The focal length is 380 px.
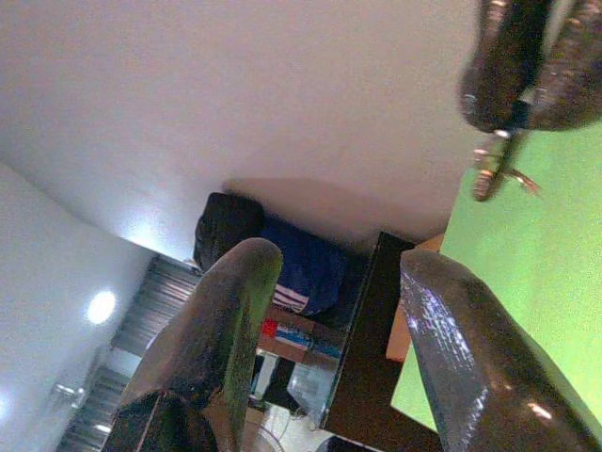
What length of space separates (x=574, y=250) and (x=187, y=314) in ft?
1.55

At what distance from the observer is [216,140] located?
36.66 inches

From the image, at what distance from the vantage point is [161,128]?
96.3cm

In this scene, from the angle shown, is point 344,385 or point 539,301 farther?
point 344,385

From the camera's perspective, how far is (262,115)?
2.590 ft

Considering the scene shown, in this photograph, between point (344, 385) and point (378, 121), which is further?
point (344, 385)

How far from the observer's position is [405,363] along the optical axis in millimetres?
672

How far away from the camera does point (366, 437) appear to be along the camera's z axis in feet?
3.02

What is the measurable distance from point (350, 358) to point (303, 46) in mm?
727

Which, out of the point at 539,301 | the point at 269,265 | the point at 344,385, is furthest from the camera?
the point at 344,385

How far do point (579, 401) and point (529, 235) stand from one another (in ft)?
1.65

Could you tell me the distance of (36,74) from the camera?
915mm

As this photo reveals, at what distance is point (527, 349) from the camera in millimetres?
61

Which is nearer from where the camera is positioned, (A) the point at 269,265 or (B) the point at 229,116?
(A) the point at 269,265

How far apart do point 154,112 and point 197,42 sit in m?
0.30

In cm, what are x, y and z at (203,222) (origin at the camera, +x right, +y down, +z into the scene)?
(-31.3, -2.7, 119.9)

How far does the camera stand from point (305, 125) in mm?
780

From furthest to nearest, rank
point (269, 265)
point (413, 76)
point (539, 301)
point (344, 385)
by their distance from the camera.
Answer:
point (344, 385) → point (413, 76) → point (539, 301) → point (269, 265)

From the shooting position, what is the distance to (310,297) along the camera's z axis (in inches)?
48.63

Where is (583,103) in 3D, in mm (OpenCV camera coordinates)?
(60, -28, 81)

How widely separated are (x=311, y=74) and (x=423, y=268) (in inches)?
24.41

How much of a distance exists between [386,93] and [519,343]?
24.57 inches

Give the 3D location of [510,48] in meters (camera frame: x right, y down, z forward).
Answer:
(0.049, -0.044, 0.089)
